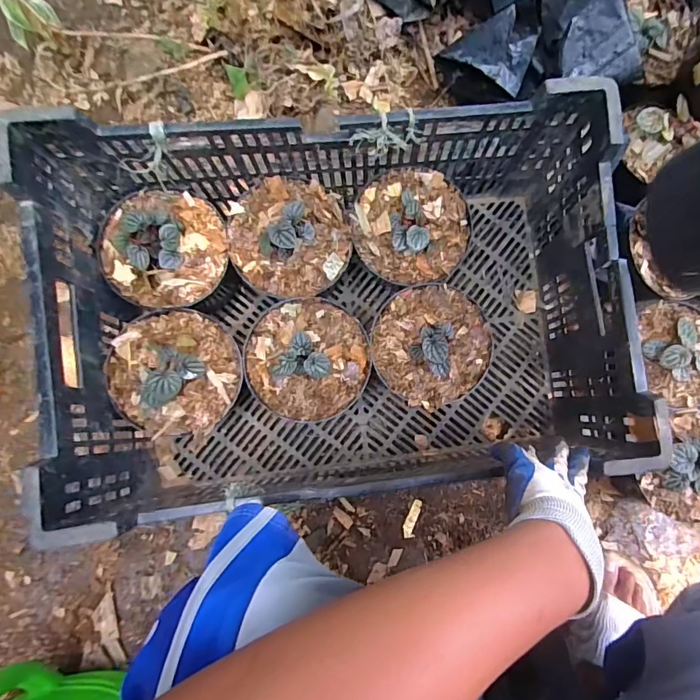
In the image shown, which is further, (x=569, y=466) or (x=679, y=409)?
(x=679, y=409)

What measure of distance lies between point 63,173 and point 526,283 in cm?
57.5

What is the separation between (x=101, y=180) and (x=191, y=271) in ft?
0.447

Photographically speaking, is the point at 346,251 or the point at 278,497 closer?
the point at 278,497

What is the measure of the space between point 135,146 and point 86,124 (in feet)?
0.139

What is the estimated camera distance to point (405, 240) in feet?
1.751

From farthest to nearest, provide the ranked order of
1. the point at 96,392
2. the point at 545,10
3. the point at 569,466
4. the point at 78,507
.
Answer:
the point at 545,10 > the point at 96,392 > the point at 78,507 > the point at 569,466

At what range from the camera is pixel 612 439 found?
47.9cm

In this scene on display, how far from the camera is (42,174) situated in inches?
19.49

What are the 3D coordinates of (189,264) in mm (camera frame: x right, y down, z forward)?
(-179, -95, 552)

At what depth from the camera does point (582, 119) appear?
1.601ft

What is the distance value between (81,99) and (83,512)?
2.130ft

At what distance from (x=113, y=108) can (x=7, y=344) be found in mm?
398

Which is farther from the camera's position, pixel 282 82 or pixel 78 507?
pixel 282 82

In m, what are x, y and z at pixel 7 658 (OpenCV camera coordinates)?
(-0.411, 0.379, 0.565)

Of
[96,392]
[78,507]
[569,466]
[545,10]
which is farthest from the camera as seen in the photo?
[545,10]

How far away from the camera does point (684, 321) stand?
55.8 cm

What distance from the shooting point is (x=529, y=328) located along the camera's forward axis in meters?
0.638

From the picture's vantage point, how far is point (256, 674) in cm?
17.6

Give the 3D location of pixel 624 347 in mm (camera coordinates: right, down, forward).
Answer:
(289, -2, 438)

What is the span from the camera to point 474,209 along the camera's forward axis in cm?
66.1

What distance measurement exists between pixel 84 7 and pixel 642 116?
862mm

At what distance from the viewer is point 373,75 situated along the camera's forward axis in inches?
28.36
